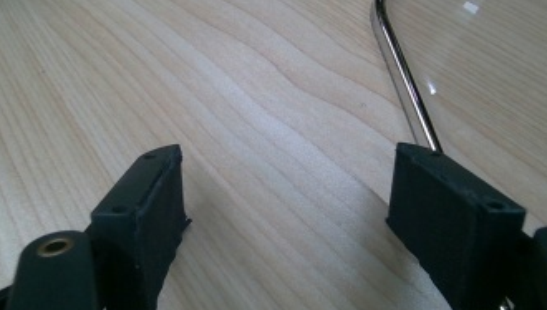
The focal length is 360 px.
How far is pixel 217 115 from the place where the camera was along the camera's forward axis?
123 millimetres

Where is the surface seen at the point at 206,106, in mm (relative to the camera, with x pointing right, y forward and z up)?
(-24, 124, 17)

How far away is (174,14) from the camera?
0.483ft

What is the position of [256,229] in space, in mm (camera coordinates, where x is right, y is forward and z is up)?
(-5, 104, -21)

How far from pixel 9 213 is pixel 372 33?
0.142 m

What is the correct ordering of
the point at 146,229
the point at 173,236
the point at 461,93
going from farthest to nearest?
the point at 461,93 > the point at 173,236 > the point at 146,229

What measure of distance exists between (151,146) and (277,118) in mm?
43

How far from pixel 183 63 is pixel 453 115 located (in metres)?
0.099

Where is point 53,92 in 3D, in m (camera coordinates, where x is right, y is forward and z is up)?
(-0.080, 0.126, 0.023)

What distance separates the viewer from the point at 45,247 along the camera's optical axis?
5.9 centimetres

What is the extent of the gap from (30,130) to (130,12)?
0.209 ft

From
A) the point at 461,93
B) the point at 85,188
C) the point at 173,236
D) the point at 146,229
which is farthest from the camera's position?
the point at 461,93

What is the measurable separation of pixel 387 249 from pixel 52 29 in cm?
15.0

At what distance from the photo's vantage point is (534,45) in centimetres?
14.4

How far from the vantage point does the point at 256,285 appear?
97 mm

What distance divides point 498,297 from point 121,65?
0.132m

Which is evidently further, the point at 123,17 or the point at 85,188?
the point at 123,17

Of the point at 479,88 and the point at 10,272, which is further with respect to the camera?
the point at 479,88

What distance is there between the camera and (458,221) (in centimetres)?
6.9

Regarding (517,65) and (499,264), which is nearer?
(499,264)

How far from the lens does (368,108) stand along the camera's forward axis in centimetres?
12.6

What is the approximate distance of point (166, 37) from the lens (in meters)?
0.141

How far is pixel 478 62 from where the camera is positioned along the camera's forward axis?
0.454 feet
